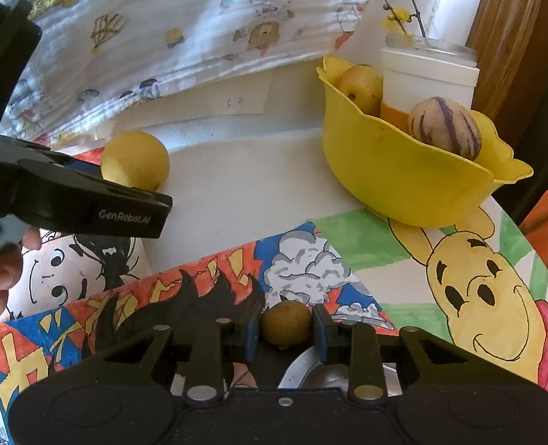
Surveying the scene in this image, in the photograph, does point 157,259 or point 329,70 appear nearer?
point 157,259

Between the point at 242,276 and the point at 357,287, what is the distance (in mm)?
77

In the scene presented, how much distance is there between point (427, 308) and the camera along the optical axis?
180mm

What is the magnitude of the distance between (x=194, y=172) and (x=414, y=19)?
0.840ft

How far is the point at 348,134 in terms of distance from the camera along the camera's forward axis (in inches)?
7.80

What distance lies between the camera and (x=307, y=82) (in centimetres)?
28.6

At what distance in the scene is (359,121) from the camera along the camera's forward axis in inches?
6.93

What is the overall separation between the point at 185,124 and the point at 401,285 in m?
0.24

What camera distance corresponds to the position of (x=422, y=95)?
0.17 metres

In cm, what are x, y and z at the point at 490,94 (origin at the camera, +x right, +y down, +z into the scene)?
(25.6, -16.1, 24.3)

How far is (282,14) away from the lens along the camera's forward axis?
0.635 ft

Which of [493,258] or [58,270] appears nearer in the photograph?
[58,270]

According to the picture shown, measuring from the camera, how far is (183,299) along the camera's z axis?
6.42 inches

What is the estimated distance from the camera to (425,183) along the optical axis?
174 mm

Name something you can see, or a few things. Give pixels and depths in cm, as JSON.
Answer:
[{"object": "white jar", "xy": [426, 84], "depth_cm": 16.1}, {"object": "yellow scalloped plastic bowl", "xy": [397, 178], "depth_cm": 18.5}, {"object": "striped oval fruit", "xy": [444, 126], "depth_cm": 13.9}, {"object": "small brownish round fruit", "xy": [285, 322], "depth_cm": 13.0}, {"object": "yellowish apple-like fruit", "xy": [360, 87], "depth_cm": 22.5}]

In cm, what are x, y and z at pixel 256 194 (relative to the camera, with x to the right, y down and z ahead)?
(-1.5, -2.4, 23.8)

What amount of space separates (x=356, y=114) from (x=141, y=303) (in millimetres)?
182
